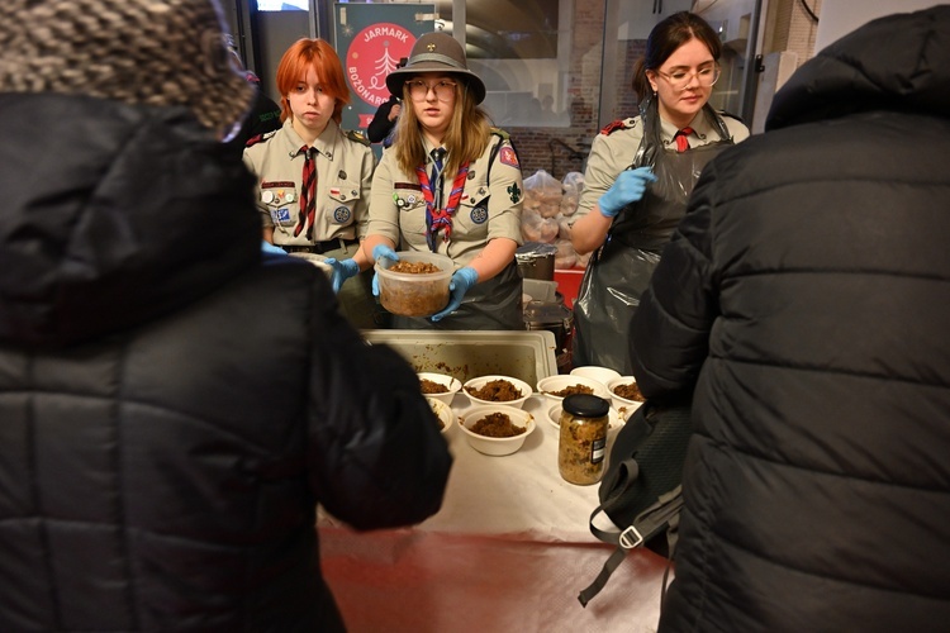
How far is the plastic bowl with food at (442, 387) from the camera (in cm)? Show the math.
Endpoints: (417, 373), (460, 390)
Actual size ≈ 13.3 cm
Apparent size = √((460 - 417)² + (390 - 373)²) = 46 px
Focal length ≈ 640 px
Distance from the camera = focal length × actual size / apparent size = 640 × 13.3 / 46 = 185.0 cm
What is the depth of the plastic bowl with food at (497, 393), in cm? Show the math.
Endpoints: (462, 388), (532, 393)
Actual size ≈ 20.0 cm
Apparent size = √((532 - 462)² + (393 - 388)²) = 70 px
Distance from the camera = focal length × actual size / apparent size = 640 × 20.0 / 70 = 182.9 cm
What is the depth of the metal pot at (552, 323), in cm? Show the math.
Endpoints: (558, 300), (558, 372)
Actual size ≈ 37.7 cm
Apparent size = 372 - 300 = 72 px
Distance from the camera = focal length × actual size / apparent size = 640 × 37.7 / 72 = 335.1 cm
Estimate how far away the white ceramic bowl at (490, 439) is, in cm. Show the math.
Endpoints: (458, 424), (536, 424)
Actual size ≈ 20.0 cm
Apparent size = 536 - 458 = 78 px
Distance from the camera = focal length × actual size / apparent size = 640 × 20.0 / 78 = 164.1 cm
